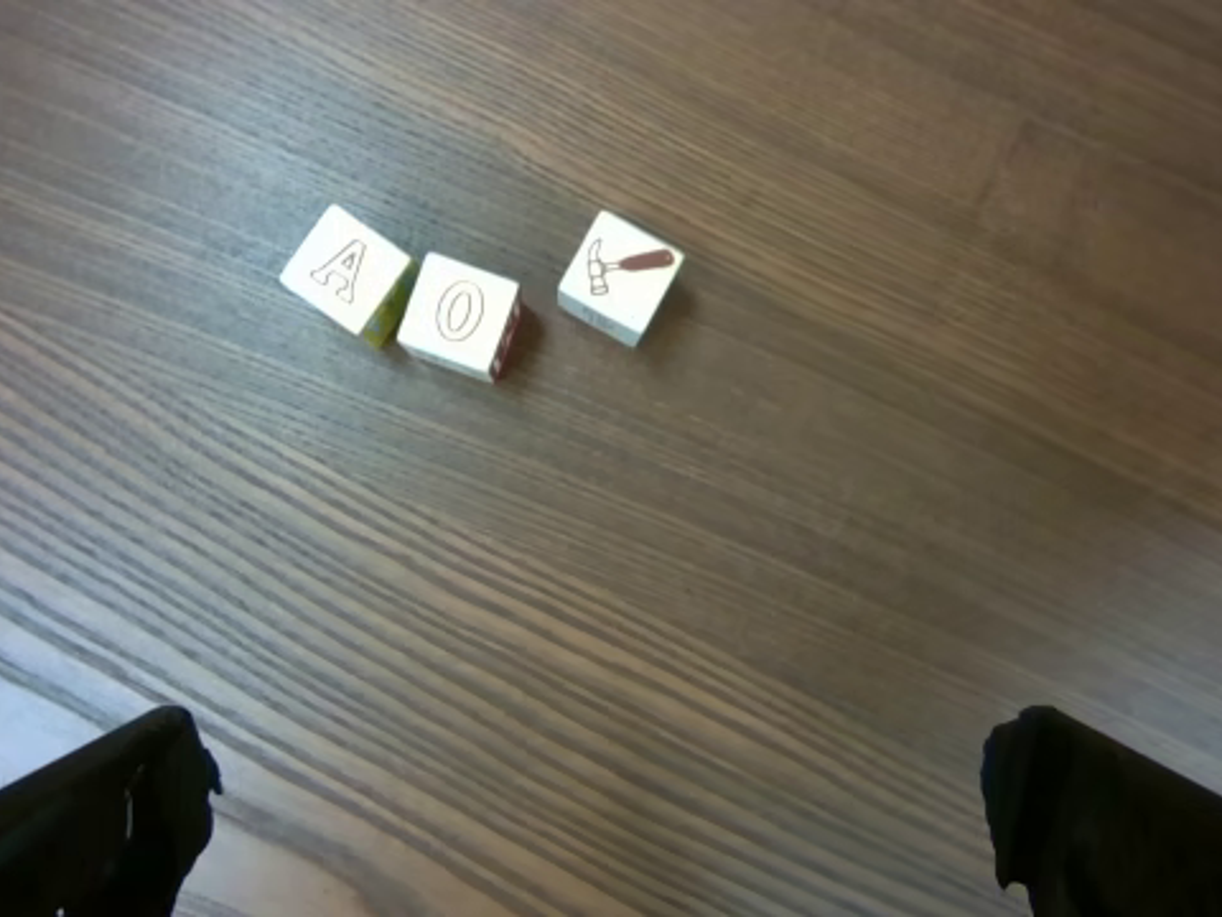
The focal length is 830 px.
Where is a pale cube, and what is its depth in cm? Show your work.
Position in the image: (627, 263)
Endpoints: (594, 324), (643, 232)
Apparent span = √((643 − 594)² + (324 − 232)²) = 104 px
Real span ≈ 3.3 cm
Distance = focal length × real span ÷ apparent span = 830 × 3.3 ÷ 104 = 26.3 cm
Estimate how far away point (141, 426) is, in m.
0.280
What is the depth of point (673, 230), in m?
0.291
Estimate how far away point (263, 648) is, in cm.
28.1
